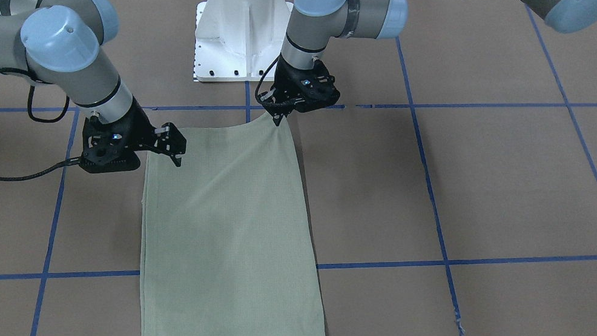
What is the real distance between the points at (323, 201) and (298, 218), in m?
0.09
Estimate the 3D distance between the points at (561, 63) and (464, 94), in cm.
30.1
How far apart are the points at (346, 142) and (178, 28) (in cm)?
53.9
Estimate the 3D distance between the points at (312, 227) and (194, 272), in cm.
25.7
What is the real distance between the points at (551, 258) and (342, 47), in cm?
69.7
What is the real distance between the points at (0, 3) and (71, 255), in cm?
44.7
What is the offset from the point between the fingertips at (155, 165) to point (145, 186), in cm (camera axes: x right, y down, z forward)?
-5.4, 3.1, 11.3
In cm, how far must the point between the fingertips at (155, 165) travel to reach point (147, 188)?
13.3
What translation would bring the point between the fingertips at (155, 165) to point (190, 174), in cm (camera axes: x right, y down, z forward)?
3.6, 0.3, 13.7
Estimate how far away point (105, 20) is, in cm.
66.1
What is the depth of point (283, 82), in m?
0.78
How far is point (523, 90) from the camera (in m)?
1.07
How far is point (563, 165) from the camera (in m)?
0.97
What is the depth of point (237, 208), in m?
0.88
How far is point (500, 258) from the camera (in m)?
0.87
